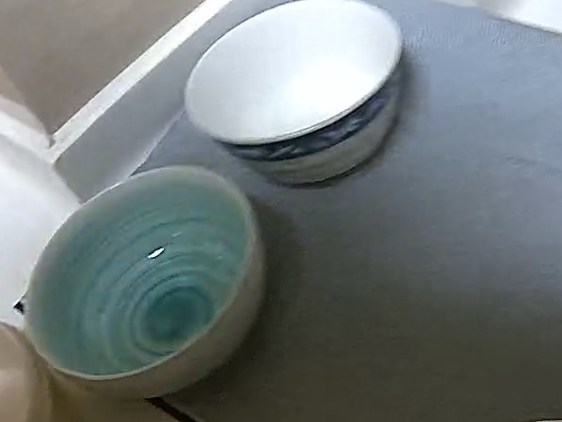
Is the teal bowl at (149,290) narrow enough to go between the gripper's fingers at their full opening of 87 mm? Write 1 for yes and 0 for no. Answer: 0
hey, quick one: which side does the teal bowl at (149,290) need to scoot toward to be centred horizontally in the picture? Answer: Right.
